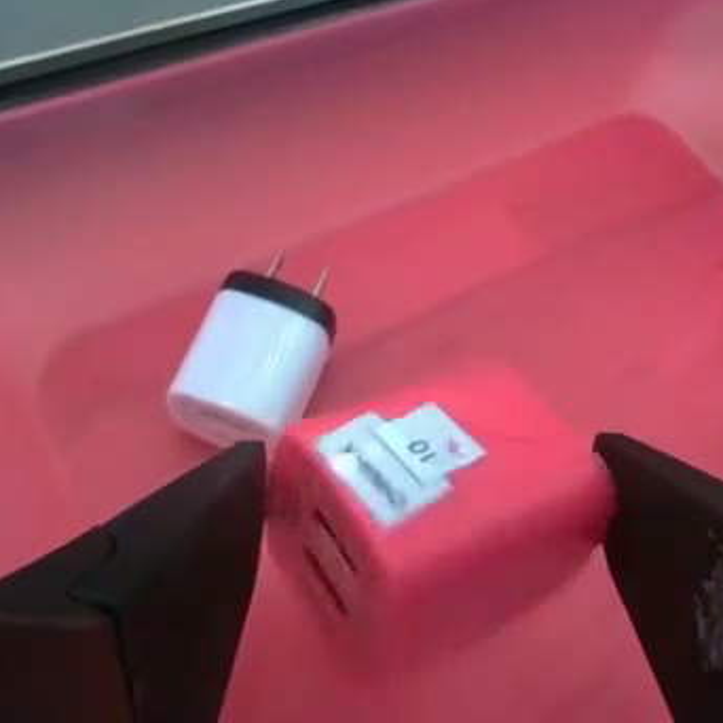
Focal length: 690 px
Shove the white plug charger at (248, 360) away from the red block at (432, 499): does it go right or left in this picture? left
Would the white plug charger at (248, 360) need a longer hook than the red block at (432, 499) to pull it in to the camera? yes
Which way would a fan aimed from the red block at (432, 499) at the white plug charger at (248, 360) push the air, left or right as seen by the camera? left
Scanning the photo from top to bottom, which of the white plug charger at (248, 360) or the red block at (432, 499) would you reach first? the white plug charger
